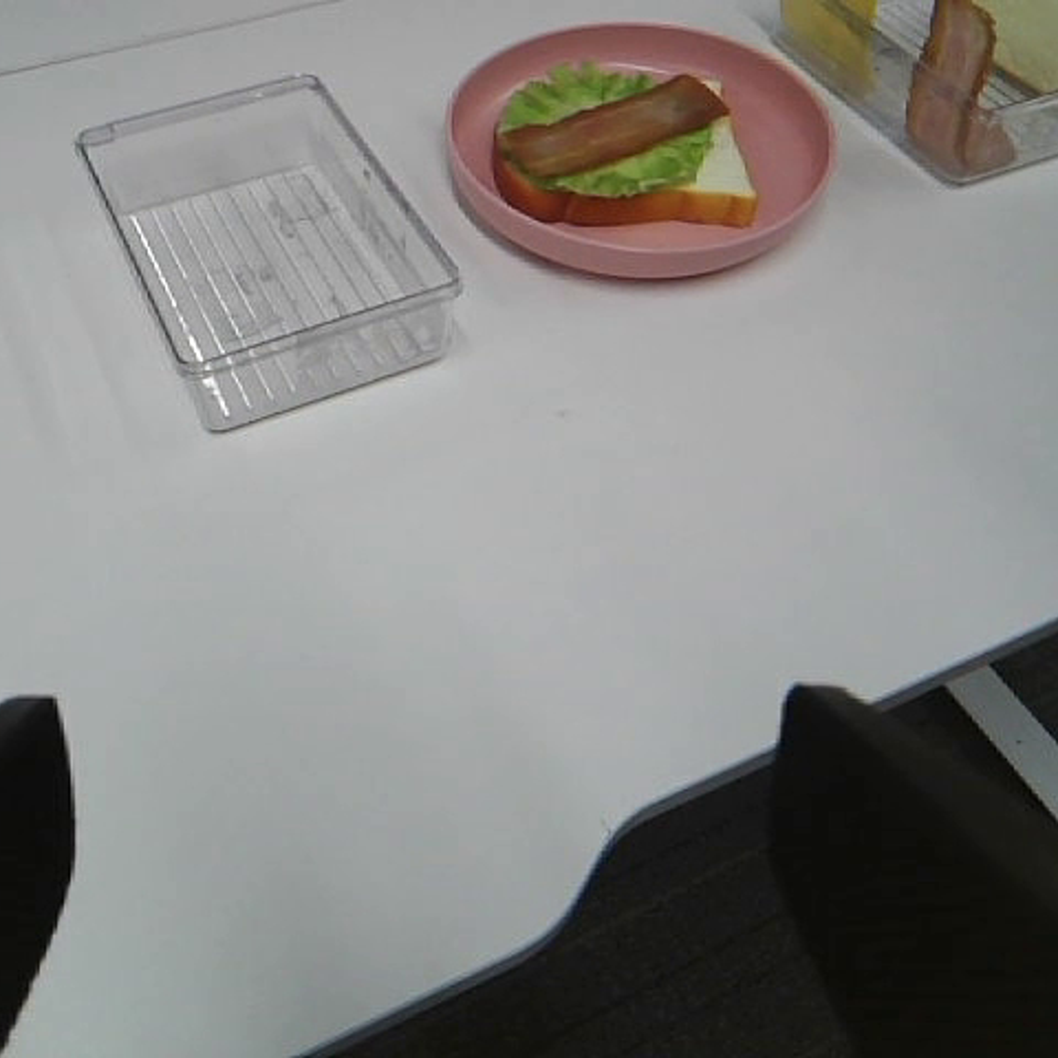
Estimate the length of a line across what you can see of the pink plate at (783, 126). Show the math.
Real size: about 20.2 cm
Opposite edges: (450, 150), (832, 150)
Apparent size = 832 - 450 = 382 px
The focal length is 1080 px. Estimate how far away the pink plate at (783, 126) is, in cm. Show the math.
Depth = focal length * real size / apparent size = 1080 * 20.2 / 382 = 57.1 cm
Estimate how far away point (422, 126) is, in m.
0.646
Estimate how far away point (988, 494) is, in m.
0.470
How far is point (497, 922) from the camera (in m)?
0.359
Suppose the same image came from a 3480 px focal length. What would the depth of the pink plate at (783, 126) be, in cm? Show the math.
Depth = focal length * real size / apparent size = 3480 * 20.2 / 382 = 184.0 cm
